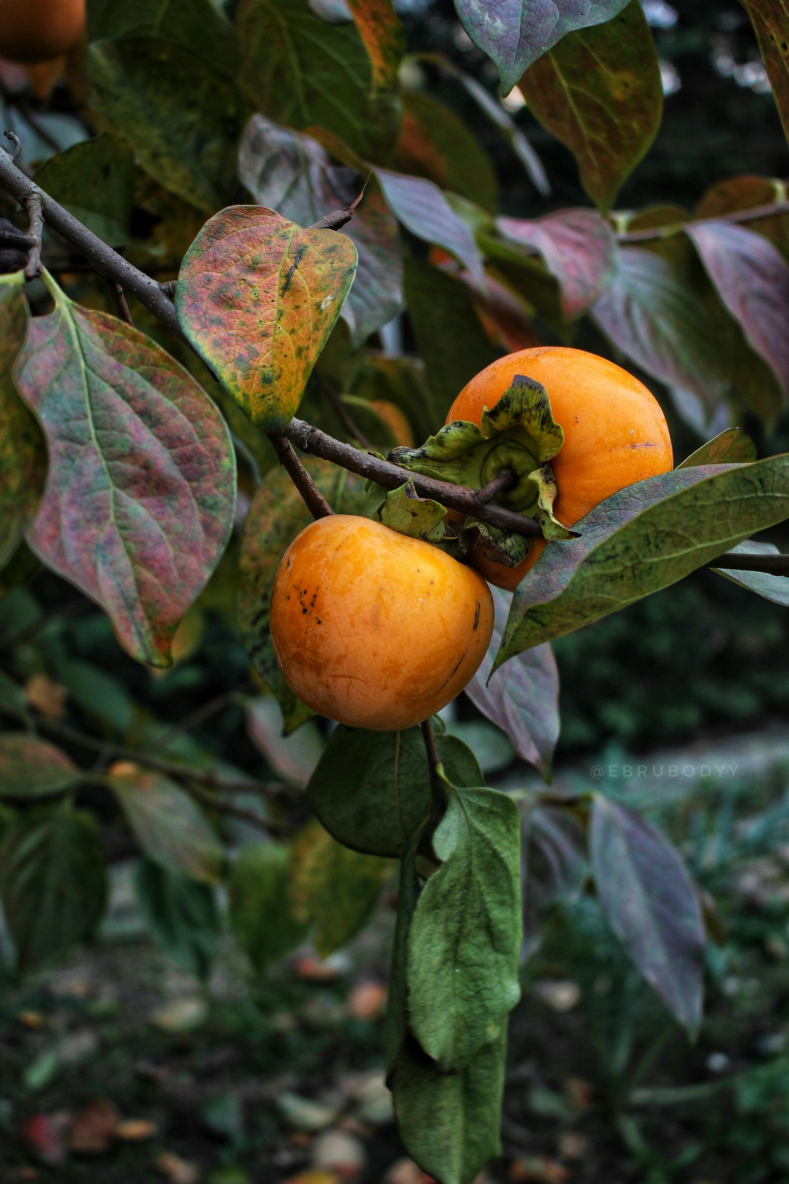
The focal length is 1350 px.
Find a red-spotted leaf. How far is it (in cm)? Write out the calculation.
Position in the image: (127, 471)
Edges: (49, 276), (169, 663)
Span in pixels = √((169 − 49)² + (663 − 276)²) = 405 px
Real span ≈ 10.8 cm
Distance from the camera = focal length × real span / span in pixels = 1350 × 10.8 / 405 = 36.0 cm
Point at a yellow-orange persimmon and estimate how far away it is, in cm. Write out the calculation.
Position in the image: (589, 429)
Edges: (511, 590), (587, 353)
Span in pixels = √((587 − 511)² + (590 − 353)²) = 249 px
Real span ≈ 6.9 cm
Distance from the camera = focal length × real span / span in pixels = 1350 × 6.9 / 249 = 37.4 cm
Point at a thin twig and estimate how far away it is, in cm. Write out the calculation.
Position in the image: (401, 476)
Edges: (285, 429), (540, 533)
Span in pixels = √((540 − 285)² + (533 − 429)²) = 275 px
Real span ≈ 7.3 cm
Distance from the camera = focal length × real span / span in pixels = 1350 × 7.3 / 275 = 35.8 cm
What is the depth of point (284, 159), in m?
0.507
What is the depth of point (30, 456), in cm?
33.9
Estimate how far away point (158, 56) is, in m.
0.523
